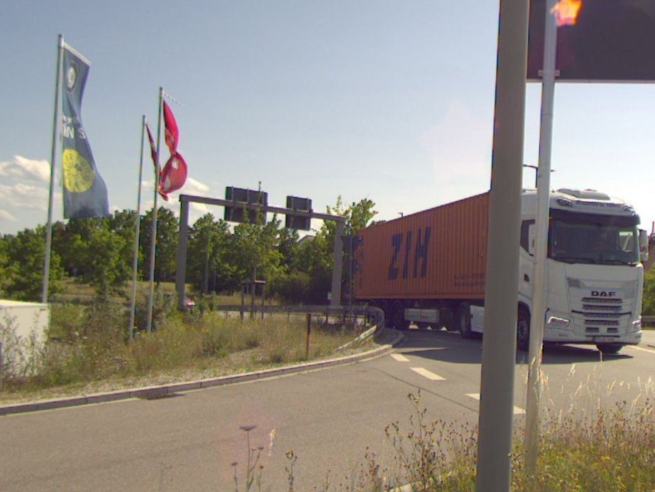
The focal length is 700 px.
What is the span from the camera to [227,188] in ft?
148

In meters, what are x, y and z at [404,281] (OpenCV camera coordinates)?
(2.73, 1.19, 24.79)

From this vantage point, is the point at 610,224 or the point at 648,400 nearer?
the point at 648,400

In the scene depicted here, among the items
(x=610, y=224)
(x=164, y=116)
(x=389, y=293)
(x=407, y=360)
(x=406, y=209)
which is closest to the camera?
(x=407, y=360)

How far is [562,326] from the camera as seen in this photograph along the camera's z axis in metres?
15.6

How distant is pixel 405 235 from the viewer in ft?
81.6

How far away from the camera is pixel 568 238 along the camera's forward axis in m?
17.2

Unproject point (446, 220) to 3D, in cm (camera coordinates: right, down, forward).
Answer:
(368, -74, 2141)

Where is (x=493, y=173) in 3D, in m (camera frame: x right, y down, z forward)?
(0.74, -0.31, 3.09)

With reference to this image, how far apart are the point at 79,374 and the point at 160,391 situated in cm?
274

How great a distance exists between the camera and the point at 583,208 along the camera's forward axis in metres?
16.0

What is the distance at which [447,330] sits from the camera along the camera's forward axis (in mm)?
21114

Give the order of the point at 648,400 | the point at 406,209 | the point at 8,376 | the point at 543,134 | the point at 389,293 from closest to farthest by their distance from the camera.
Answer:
the point at 543,134
the point at 648,400
the point at 8,376
the point at 406,209
the point at 389,293

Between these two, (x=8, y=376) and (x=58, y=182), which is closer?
(x=8, y=376)

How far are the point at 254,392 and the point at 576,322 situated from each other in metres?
9.39

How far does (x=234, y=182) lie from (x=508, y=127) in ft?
141

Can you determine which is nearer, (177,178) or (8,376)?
(8,376)

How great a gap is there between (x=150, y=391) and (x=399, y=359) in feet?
16.2

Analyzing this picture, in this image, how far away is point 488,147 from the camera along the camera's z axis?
123 inches

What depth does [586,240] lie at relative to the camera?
17092 millimetres

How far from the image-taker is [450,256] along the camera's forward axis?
21.2 meters

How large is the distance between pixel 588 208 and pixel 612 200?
2.10ft

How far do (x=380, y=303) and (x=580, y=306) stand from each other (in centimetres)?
1165
